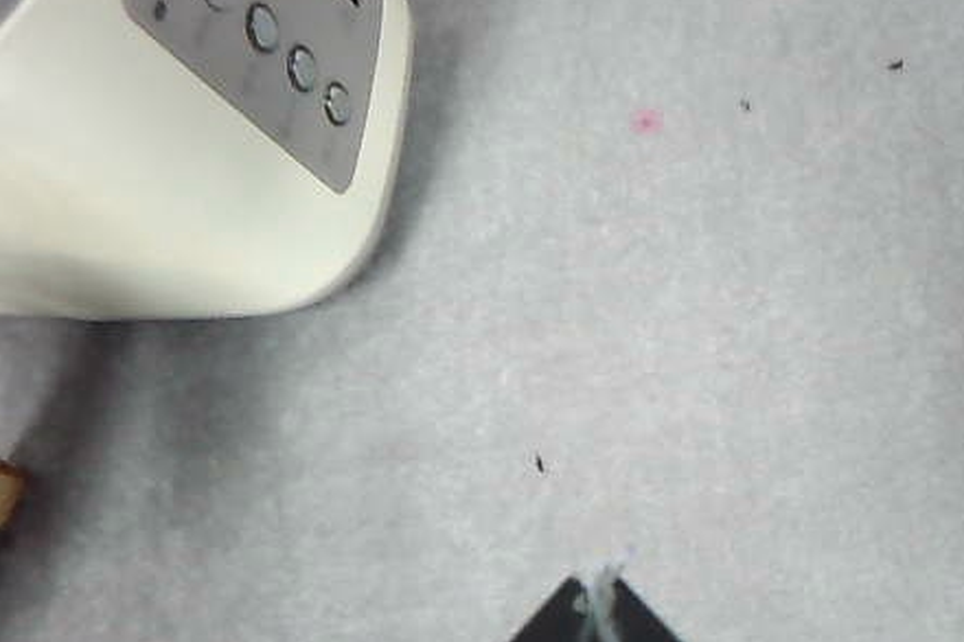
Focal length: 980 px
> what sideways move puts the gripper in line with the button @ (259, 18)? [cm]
I'd say 10 centimeters left.
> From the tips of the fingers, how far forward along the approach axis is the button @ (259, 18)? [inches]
Approximately 8 inches.
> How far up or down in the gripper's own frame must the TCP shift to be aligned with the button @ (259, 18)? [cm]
It's 7 centimeters up in the gripper's frame.
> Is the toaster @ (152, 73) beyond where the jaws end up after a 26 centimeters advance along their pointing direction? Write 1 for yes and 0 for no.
0
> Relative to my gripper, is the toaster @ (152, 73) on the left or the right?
Left, as far as I can tell.
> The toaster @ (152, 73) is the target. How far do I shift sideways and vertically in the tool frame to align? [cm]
Go 12 centimeters left and 6 centimeters up.
